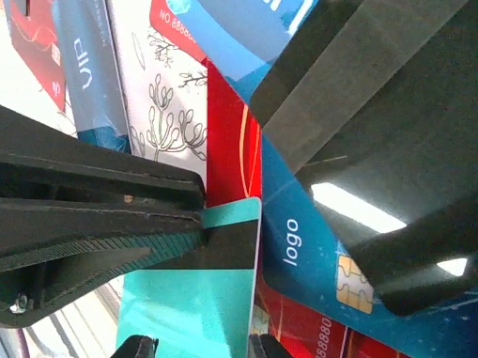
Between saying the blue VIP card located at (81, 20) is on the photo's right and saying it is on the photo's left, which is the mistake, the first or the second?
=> the first
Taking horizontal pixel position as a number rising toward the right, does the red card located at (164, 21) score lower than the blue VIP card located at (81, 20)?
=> no
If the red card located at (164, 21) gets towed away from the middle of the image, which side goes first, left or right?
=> left
